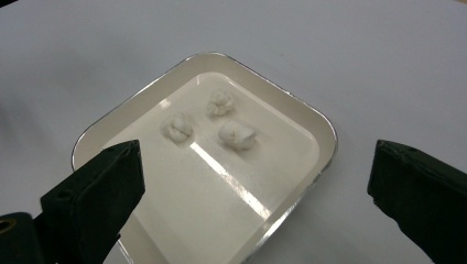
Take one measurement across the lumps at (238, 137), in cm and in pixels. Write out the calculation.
Physical size: about 2.6 cm
Endpoints: (220, 128), (253, 145)
Size in the image = sqrt((253 - 220)^2 + (145 - 128)^2) = 37 px
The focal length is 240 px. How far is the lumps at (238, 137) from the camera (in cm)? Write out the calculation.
Distance from the camera = focal length * physical size / size in the image = 240 * 2.6 / 37 = 16.9 cm
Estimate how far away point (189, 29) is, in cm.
27.3
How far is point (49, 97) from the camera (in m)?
0.237
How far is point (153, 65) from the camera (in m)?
0.246
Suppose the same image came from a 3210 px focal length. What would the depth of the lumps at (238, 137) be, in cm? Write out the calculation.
Distance from the camera = focal length * physical size / size in the image = 3210 * 2.6 / 37 = 225.6 cm
